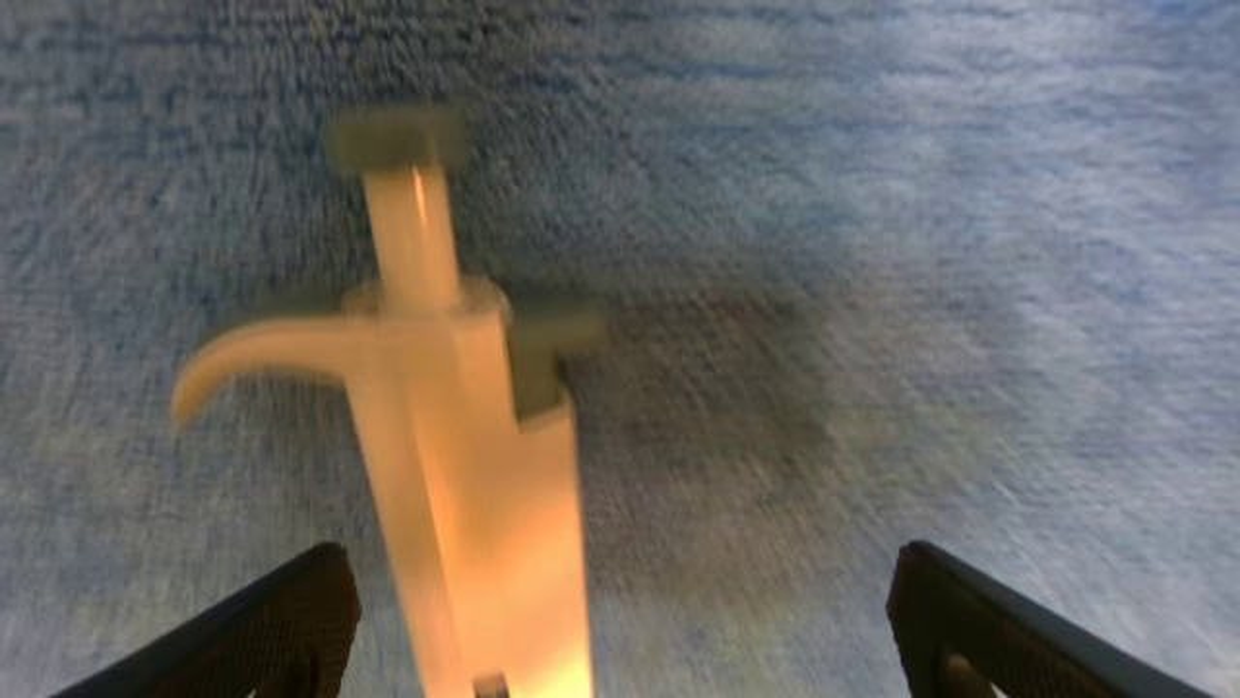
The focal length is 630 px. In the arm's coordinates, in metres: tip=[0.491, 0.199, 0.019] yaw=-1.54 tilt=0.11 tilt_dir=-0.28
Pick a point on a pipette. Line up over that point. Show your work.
Pipette: at (465, 485)
Going straight down, the gripper lands at: (613, 486)
Offset right in the image ≈ -0.022 m
Offset up in the image ≈ 0.016 m
Image right, in the arm's axes = (cos(yaw), sin(yaw)) = (cos(-1.54), sin(-1.54)) = (0.031, -1.000)
Image up, in the arm's axes = (-sin(yaw), cos(yaw)) = (1.000, 0.031)
Move = offset right × image right + offset up × image up = -0.022 × (0.031, -1.000) + 0.016 × (1.000, 0.031) = (0.015, 0.022) m
Target = tip + move = (0.491, 0.199) + (0.015, 0.022) = (0.506, 0.221) m
Distance to move = √(0.015² + 0.022²) = 0.027 m
Already lined up (within 0.02 m)? 0.027 ≥ 0.02, so no
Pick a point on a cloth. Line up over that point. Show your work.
Cloth: at (1008, 235)
Going straight down, the gripper lands at: (613, 486)
Offset right in the image ≈ 0.064 m
Offset up in the image ≈ 0.049 m
Image right, in the arm's axes = (cos(yaw), sin(yaw)) = (cos(-1.54), sin(-1.54)) = (0.031, -1.000)
Image up, in the arm's axes = (-sin(yaw), cos(yaw)) = (1.000, 0.031)
Move = offset right × image right + offset up × image up = 0.064 × (0.031, -1.000) + 0.049 × (1.000, 0.031) = (0.051, -0.062) m
Target = tip + move = (0.491, 0.199) + (0.051, -0.062) = (0.542, 0.137) m
Distance to move = √(0.051² + (-0.062)²) = 0.080 m
Already lined up (within 0.02 m)? 0.080 ≥ 0.02, so no
